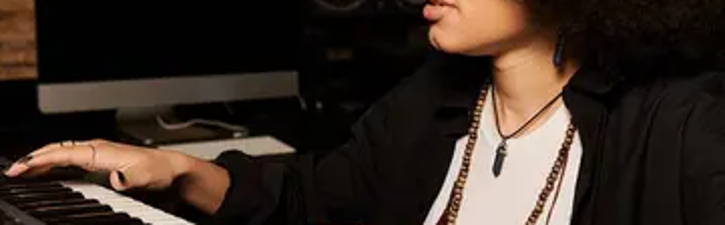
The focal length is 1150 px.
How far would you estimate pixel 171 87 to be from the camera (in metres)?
2.51

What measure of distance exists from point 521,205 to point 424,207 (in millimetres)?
174

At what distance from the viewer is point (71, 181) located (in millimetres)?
1294

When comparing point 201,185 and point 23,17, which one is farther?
point 23,17

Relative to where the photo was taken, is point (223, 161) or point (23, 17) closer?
point (223, 161)

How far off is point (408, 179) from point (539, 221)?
239mm

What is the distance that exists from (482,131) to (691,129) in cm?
30

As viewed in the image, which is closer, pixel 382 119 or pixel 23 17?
pixel 382 119

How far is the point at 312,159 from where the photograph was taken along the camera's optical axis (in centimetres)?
157

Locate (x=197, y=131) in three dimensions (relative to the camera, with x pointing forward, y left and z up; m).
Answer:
(2.52, 0.36, -0.04)

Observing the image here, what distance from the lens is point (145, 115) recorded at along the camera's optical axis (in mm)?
2662

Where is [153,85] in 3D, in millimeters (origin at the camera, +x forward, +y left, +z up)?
(2490, 456, 59)

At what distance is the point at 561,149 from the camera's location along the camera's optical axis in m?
1.32

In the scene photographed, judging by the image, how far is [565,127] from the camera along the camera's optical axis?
1.33 metres

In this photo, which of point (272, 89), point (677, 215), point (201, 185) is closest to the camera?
point (677, 215)

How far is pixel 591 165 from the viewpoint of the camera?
1274 millimetres

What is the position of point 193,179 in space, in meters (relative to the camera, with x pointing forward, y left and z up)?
(1.39, 0.20, -0.08)

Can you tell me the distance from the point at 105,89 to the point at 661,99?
146 centimetres

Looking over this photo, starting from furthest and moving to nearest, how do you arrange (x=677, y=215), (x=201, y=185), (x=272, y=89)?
(x=272, y=89)
(x=201, y=185)
(x=677, y=215)

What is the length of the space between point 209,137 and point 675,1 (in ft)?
4.48

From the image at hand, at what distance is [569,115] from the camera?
1.33 metres

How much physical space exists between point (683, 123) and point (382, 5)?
1738mm

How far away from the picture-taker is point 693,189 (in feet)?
3.82
